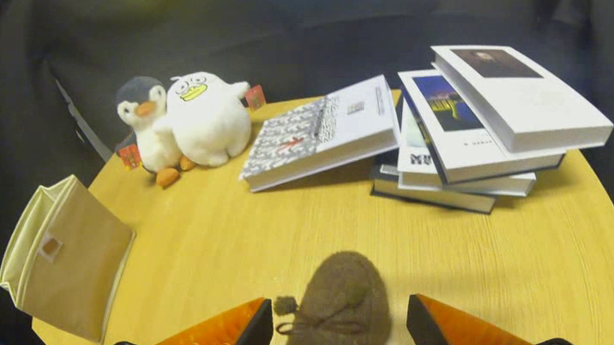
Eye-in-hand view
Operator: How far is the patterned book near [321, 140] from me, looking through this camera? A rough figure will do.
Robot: Approximately 0.38 meters.
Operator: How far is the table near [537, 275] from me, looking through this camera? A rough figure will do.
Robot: Approximately 0.22 meters.
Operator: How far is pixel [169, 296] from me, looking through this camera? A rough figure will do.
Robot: Approximately 0.34 meters.
